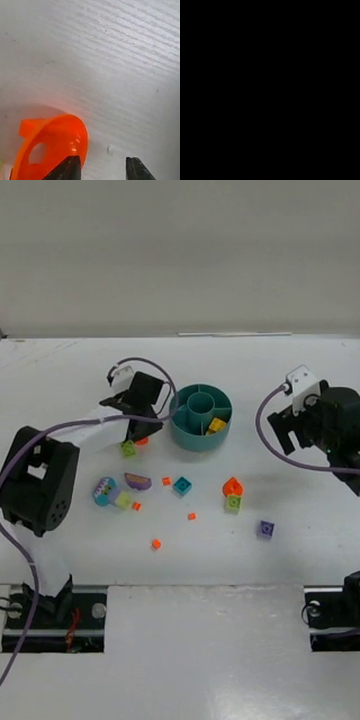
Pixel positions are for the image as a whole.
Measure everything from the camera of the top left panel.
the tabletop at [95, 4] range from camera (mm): 161
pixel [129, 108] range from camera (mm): 171
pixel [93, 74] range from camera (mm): 165
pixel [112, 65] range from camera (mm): 166
